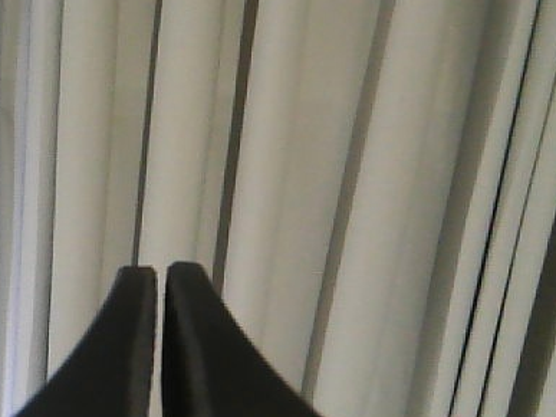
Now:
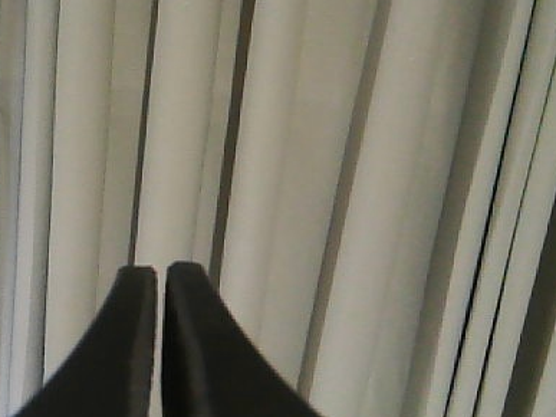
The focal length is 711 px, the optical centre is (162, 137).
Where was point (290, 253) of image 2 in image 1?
[293, 255]
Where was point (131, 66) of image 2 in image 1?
[134, 68]
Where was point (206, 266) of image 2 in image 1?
[208, 267]
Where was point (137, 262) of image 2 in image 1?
[140, 262]
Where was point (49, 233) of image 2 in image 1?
[52, 234]
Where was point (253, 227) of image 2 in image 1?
[255, 229]
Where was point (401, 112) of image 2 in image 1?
[404, 115]
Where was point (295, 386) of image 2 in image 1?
[298, 387]
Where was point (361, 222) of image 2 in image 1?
[363, 224]
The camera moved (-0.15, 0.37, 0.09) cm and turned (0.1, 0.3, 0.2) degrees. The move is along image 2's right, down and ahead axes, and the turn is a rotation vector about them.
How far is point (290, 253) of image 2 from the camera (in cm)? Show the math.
Match in image 1: (293, 255)
Lens distortion: small
With the camera's turn undone = (293, 255) rotated by (-0.1, -0.3, -0.2) degrees = (290, 256)
Parallax in y = 256 - 253 = 3 px, too small to triangulate
Depth by eye ≈ 87.5 cm
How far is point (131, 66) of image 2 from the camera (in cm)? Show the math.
Match in image 1: (134, 68)
Lens distortion: small
With the camera's turn undone = (134, 68) rotated by (-0.1, -0.3, -0.2) degrees = (130, 69)
Parallax in y = 69 - 66 = 3 px, too small to triangulate
Depth by eye ≈ 82.2 cm
